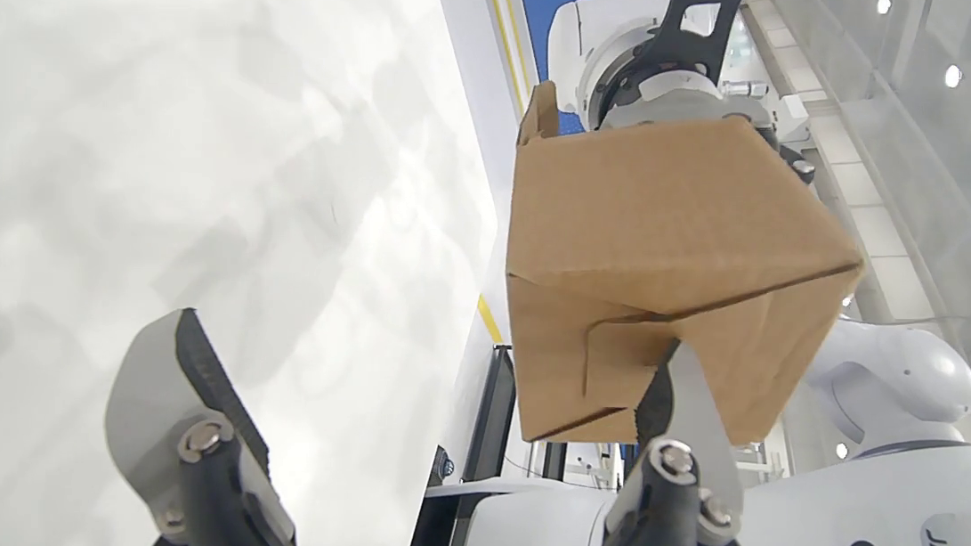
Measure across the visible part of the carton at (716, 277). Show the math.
Real span ≈ 7.9 cm
Endpoints: (507, 259), (853, 290)
Apparent span = √((853 - 507)² + (290 - 259)²) = 347 px
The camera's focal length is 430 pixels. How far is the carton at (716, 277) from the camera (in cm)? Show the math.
Distance from the camera = focal length × real span / apparent span = 430 × 7.9 / 347 = 9.8 cm
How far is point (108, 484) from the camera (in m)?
0.180
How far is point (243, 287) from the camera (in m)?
0.248
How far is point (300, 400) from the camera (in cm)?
29.3
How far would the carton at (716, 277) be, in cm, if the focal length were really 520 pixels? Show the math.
Distance from the camera = focal length × real span / apparent span = 520 × 7.9 / 347 = 11.8 cm
